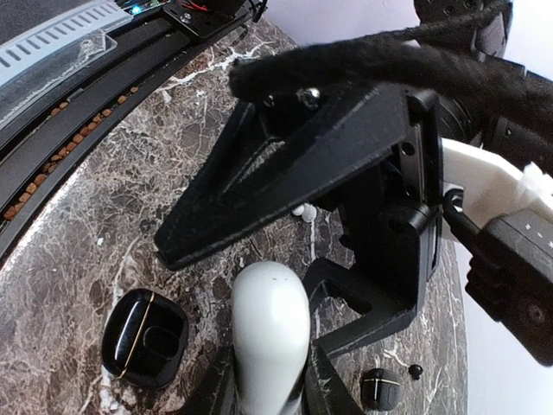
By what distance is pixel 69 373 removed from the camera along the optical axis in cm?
11.4

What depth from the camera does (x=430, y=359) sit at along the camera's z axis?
0.358 metres

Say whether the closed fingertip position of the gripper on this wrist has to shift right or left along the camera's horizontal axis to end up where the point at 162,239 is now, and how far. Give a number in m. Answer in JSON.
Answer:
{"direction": "left", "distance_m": 0.030}

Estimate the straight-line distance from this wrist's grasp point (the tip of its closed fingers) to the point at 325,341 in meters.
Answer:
0.044

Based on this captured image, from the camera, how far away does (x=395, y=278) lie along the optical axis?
0.134 meters

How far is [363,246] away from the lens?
14.5 cm

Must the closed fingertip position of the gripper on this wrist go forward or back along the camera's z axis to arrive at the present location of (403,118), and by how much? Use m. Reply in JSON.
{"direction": "back", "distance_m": 0.017}

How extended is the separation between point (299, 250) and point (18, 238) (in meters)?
0.223

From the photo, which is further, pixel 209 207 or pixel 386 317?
pixel 386 317

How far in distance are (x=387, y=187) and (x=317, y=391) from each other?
0.274ft

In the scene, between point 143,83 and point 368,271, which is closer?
point 368,271

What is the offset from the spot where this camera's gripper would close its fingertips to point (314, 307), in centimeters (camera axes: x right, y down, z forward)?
(2.6, 0.4, 6.6)

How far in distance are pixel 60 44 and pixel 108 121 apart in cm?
9.1

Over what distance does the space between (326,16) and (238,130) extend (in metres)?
0.548

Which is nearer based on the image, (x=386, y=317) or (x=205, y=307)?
(x=386, y=317)

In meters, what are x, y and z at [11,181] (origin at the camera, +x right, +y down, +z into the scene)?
(-0.153, -0.016, 0.130)

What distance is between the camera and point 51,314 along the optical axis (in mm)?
122

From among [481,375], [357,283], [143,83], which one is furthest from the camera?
[481,375]

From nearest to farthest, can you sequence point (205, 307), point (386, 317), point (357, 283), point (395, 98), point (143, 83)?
point (395, 98) < point (386, 317) < point (357, 283) < point (205, 307) < point (143, 83)

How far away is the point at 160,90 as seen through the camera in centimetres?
23.8

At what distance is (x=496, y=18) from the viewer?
0.109 meters

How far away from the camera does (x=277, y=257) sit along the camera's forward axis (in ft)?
0.812

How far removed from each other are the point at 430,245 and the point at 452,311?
50.2 centimetres

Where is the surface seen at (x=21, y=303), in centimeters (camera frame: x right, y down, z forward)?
(-13.0, 5.0, 11.2)

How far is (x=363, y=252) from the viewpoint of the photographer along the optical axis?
0.148 meters

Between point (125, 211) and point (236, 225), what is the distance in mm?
132

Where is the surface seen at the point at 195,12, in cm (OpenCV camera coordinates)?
(-9.2, -24.8, 31.2)
